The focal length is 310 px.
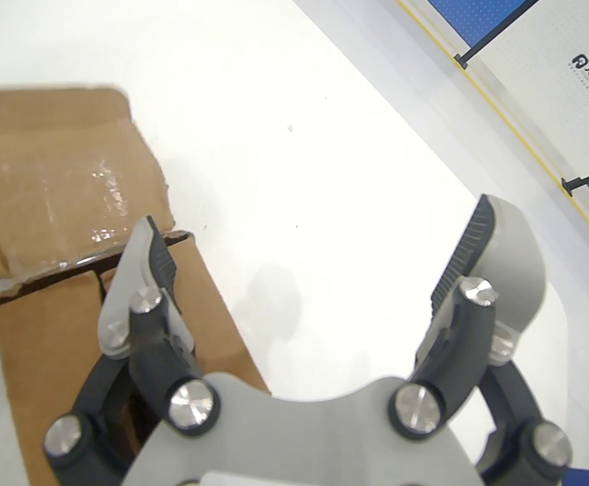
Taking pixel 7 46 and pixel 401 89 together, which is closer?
pixel 7 46

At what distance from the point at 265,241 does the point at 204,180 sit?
0.069 metres

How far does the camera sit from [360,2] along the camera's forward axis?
190.3 cm

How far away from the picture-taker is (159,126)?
0.232 m

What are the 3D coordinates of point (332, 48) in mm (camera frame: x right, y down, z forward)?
(59, -271, 388)

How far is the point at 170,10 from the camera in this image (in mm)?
270

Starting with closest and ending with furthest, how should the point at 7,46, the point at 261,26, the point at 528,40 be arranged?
the point at 7,46, the point at 261,26, the point at 528,40

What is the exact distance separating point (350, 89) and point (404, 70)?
1918 mm

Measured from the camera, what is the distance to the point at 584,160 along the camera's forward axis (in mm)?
2364

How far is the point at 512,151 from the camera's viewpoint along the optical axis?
231.0cm

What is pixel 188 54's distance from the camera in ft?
0.872

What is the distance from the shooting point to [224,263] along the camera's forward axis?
0.748 ft

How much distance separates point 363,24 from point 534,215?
1.818 m

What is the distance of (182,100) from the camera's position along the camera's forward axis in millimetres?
249

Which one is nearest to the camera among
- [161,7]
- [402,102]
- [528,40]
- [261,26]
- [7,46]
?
[7,46]

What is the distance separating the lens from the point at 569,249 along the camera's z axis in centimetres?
223.6

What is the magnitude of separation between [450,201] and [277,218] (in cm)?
27.4

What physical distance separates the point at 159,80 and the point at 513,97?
123.16 inches

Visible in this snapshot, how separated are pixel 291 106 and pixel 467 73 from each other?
2929 millimetres

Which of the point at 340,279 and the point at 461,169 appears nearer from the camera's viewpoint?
the point at 340,279

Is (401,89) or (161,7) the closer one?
(161,7)

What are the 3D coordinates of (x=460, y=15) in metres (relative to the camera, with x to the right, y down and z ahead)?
(1.388, -1.863, 2.177)

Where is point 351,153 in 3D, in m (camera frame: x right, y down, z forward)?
(0.070, -0.103, 0.337)
